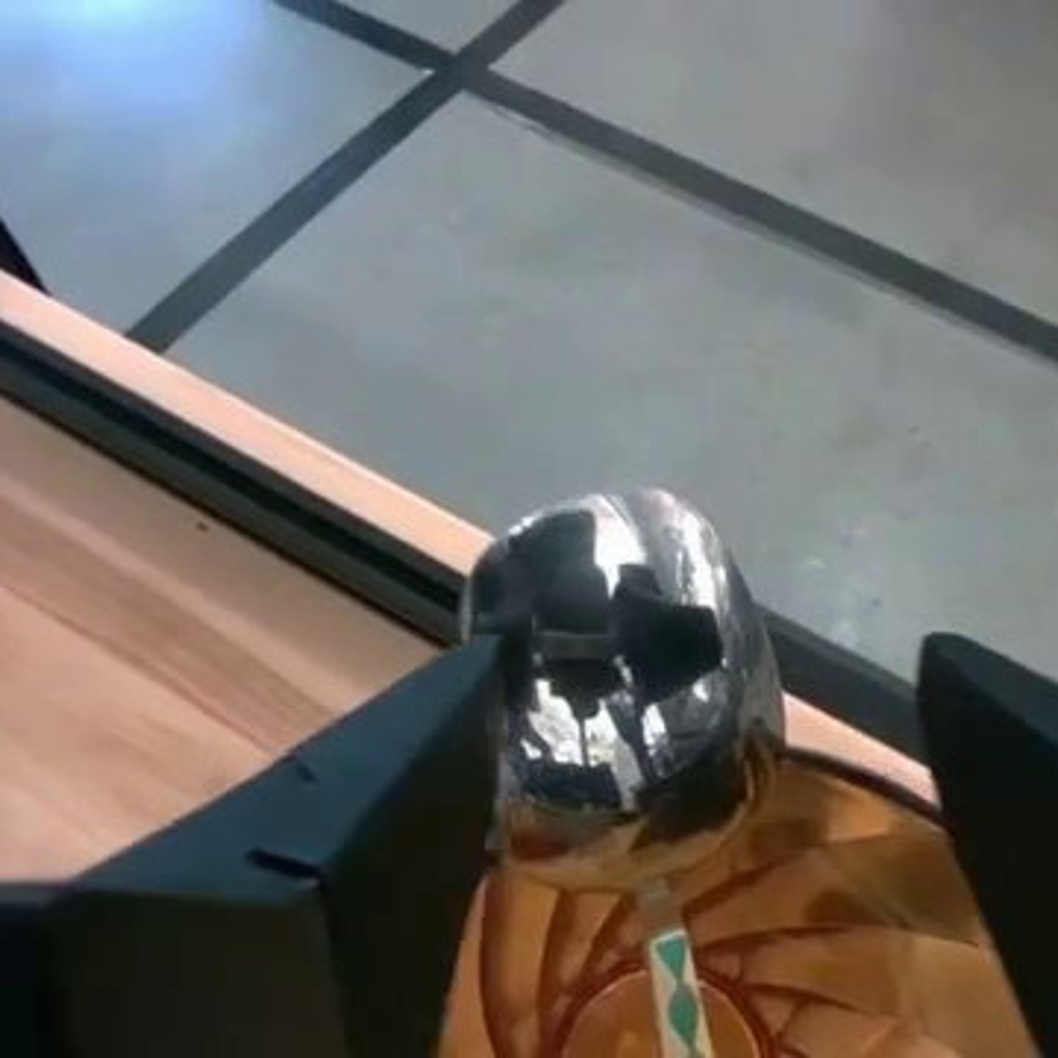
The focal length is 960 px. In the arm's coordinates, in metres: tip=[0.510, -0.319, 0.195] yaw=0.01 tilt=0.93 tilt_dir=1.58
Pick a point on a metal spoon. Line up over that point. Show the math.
Metal spoon: at (615, 692)
Going straight down, the gripper lands at: (734, 726)
Gap right in the picture ≈ -0.015 m
Gap up in the picture ≈ 0.003 m
Picture right, in the arm's axes = (cos(yaw), sin(yaw)) = (cos(0.01), sin(0.01)) = (1.000, 0.010)
Picture up, in the arm's axes = (-sin(yaw), cos(yaw)) = (-0.010, 1.000)
Move = gap right × picture right + gap up × picture up = -0.015 × (1.000, 0.010) + 0.003 × (-0.010, 1.000) = (-0.015, 0.003) m
Goal = tip + move = (0.510, -0.319) + (-0.015, 0.003) = (0.495, -0.316) m
Length of the move = √((-0.015)² + 0.003²) = 0.015 m
Lined up to begin with (within 0.02 m)? 0.015 < 0.02, so yes
